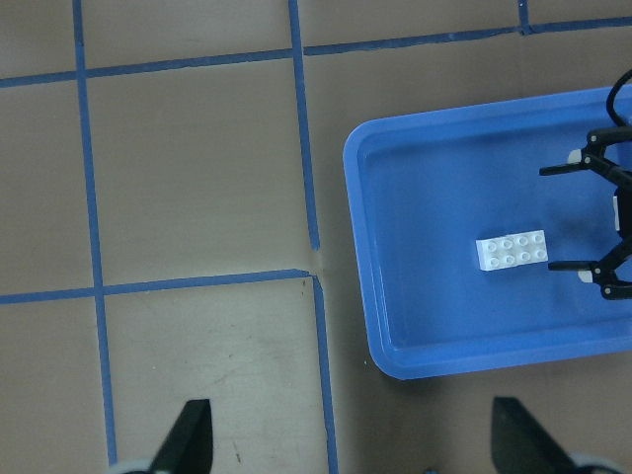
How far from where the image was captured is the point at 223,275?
498 mm

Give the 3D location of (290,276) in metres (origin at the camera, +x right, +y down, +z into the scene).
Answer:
(-0.030, 0.041, 0.496)

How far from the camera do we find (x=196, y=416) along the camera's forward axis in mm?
131

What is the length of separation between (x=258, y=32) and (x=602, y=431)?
1.859 ft

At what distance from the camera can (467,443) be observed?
48.9 centimetres

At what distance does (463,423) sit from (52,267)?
0.477 metres

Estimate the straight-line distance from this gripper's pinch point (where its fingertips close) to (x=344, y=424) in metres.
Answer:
0.361

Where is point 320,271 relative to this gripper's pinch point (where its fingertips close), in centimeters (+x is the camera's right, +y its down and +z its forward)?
(-1.0, -2.3, 33.5)

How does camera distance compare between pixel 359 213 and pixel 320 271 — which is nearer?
pixel 359 213

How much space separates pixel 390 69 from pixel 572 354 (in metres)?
0.348

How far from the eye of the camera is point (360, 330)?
49.3 centimetres

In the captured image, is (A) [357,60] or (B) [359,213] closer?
(B) [359,213]

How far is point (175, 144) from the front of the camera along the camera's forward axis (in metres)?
0.501

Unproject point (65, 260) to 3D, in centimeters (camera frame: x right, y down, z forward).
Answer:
(-27.7, 2.3, 50.2)

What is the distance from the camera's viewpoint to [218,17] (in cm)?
50.1

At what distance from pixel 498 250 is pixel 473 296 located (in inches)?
2.24

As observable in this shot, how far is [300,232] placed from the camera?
1.627ft

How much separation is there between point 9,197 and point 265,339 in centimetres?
32.3

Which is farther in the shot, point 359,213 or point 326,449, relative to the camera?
point 326,449

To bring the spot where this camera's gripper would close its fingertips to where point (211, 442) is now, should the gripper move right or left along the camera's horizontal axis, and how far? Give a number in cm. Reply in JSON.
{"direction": "left", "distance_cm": 4.7}

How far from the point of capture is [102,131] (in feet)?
1.650

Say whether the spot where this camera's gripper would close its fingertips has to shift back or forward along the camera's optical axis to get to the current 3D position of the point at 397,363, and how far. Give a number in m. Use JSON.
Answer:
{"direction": "forward", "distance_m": 0.303}

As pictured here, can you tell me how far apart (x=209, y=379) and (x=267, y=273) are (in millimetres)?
131

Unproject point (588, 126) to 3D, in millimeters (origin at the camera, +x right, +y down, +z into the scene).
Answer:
(287, -120, 487)

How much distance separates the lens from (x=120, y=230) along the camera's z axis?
501mm
